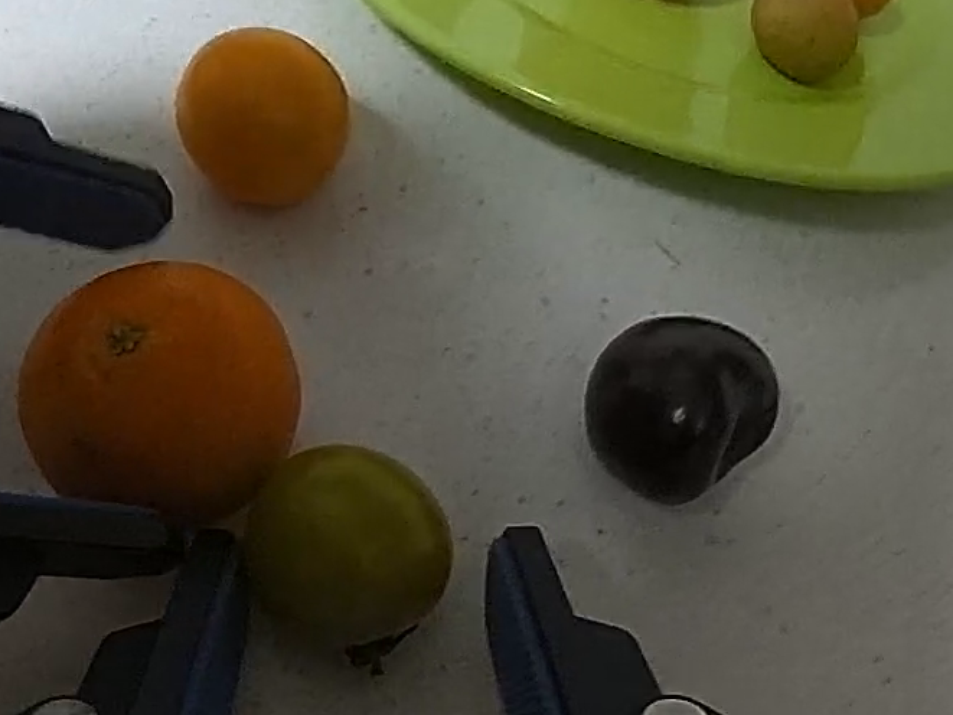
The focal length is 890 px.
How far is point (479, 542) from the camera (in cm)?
13.4
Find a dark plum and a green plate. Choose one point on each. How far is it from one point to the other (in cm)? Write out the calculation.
Dark plum: at (678, 392), depth: about 12.3 cm
Green plate: at (942, 92), depth: about 18.1 cm
Gap across the image: about 11.7 cm
Depth gap = 18.1 - 12.3 = 5.8 cm
Total distance = sqrt(gap across the image^2 + depth gap^2) = sqrt(11.7^2 + 5.8^2) = 13.1 cm
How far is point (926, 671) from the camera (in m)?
0.118
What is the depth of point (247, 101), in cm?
15.5
